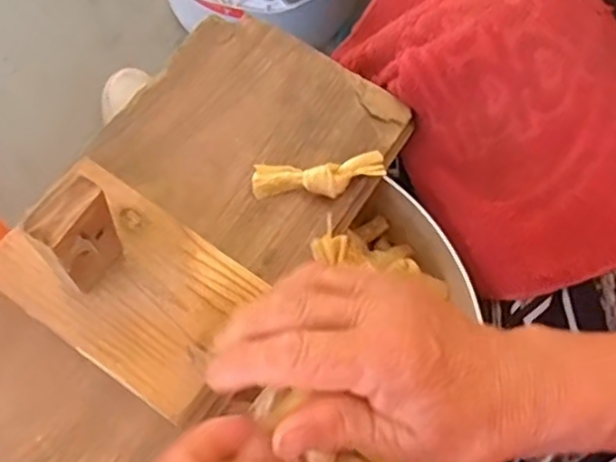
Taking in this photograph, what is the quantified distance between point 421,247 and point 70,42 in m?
0.564

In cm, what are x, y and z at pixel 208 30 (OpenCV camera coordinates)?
(-6.8, -13.8, 47.3)

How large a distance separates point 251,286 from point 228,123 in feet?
0.386

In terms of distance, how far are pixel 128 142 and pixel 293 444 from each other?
9.53 inches

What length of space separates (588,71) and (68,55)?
626 millimetres

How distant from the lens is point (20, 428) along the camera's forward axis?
0.374m

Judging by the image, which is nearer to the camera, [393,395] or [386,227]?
[393,395]

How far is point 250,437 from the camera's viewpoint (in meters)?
0.301

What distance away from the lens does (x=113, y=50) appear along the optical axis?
0.831m

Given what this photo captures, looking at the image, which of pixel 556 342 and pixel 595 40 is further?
pixel 595 40

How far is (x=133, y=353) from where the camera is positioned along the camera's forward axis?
14.48 inches

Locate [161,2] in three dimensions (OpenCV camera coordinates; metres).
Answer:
(-0.182, -0.285, 0.860)

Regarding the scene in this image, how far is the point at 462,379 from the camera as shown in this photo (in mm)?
278

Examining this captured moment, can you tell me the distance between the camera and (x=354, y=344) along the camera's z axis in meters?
0.272

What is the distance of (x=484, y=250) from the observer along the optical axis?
16.96 inches

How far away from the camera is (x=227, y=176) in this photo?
0.431m

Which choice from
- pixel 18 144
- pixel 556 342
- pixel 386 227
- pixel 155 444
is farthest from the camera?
pixel 18 144

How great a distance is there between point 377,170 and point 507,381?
0.177 meters

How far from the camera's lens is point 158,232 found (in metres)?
0.396

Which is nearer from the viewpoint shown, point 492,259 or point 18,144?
point 492,259

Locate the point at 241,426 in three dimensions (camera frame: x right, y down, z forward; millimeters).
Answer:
(-29, 86, 302)

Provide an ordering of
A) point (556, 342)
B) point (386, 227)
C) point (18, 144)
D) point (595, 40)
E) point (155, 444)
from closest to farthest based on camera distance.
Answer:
point (556, 342)
point (155, 444)
point (595, 40)
point (386, 227)
point (18, 144)
